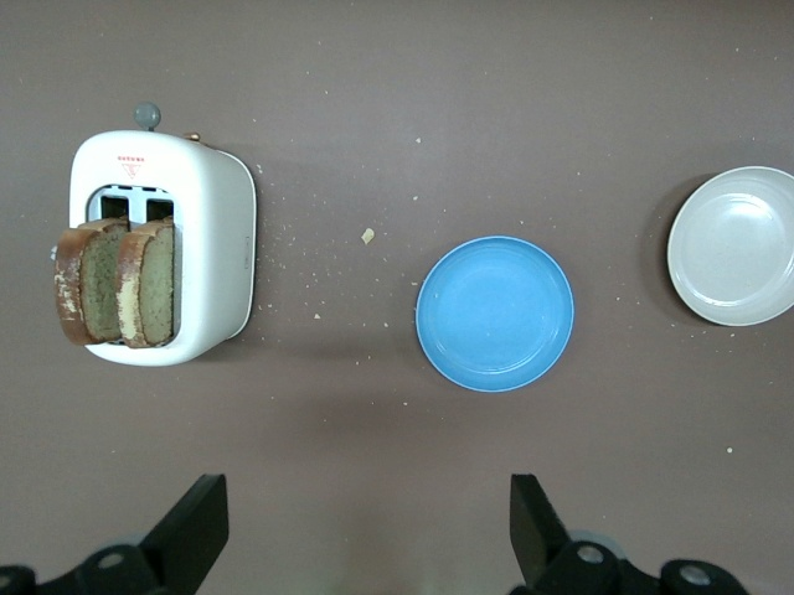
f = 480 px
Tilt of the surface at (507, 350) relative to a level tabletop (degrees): 1°
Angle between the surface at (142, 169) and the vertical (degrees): 86°
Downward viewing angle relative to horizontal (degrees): 81°
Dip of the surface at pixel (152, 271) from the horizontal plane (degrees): 84°
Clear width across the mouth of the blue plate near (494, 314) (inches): 7.3 inches
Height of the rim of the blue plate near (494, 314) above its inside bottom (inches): 0.6 inches
